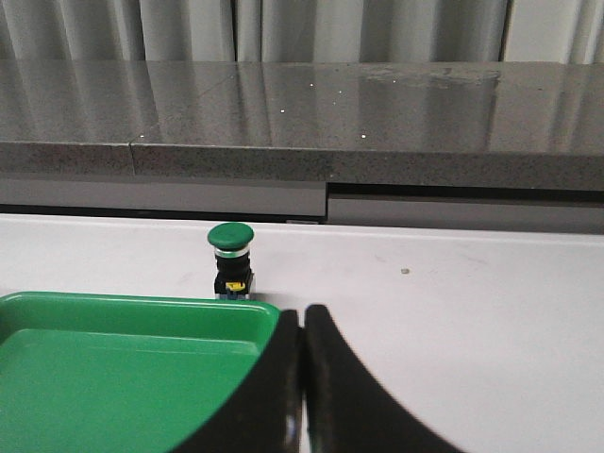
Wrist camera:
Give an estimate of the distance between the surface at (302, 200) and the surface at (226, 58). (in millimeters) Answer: 578mm.
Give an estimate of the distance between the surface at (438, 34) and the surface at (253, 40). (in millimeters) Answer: 387mm.
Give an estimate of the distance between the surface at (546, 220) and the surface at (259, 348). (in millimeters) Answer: 369mm.
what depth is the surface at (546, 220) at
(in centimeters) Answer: 53.5cm.
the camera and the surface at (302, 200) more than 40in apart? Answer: No.
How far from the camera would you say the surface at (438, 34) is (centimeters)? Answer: 96.9cm.
